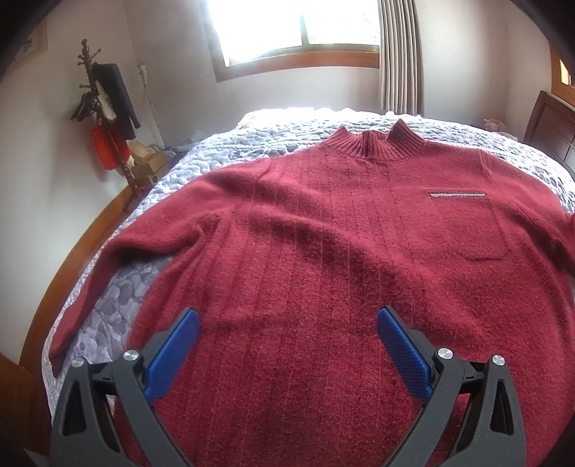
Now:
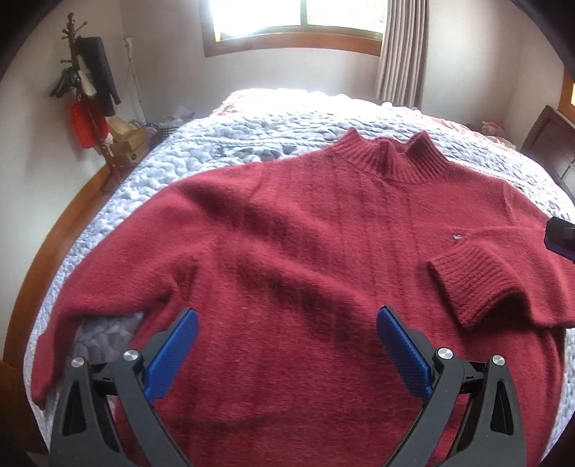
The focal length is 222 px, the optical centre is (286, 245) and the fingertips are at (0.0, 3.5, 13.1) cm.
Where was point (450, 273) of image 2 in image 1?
[427, 219]
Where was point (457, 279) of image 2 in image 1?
[435, 224]
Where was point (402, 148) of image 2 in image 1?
[384, 137]
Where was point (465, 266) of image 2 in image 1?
[442, 214]
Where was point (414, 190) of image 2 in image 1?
[393, 164]
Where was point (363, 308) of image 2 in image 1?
[347, 240]
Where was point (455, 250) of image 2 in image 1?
[431, 204]
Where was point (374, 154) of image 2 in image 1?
[359, 143]
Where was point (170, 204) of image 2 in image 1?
[198, 186]
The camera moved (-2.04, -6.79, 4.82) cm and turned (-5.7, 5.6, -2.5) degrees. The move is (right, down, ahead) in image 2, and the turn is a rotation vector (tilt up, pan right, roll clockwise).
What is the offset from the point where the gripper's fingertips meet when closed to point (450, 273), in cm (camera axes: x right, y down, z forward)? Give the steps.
In image 1: (427, 219)
Lens distortion: too large to triangulate
Depth by eye ≈ 15.4 cm
Right of the camera ≈ 14.3 cm
Down from the camera ≈ 2.5 cm
Offset = (right, down, depth) - fingertips = (14.3, 2.5, 15.4) - (0.0, 3.5, 13.1) = (14.3, -1.0, 2.3) cm
Would closing now pinch that exact spot? no
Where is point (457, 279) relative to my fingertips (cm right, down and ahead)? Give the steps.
In image 1: (435, 224)
Lens distortion: too large to triangulate
Depth by eye ≈ 14.9 cm
Right of the camera ≈ 14.9 cm
Down from the camera ≈ 3.0 cm
Offset = (right, down, depth) - fingertips = (14.9, 3.0, 14.9) - (0.0, 3.5, 13.1) = (14.9, -0.5, 1.8) cm
Would closing now pinch that exact spot? no
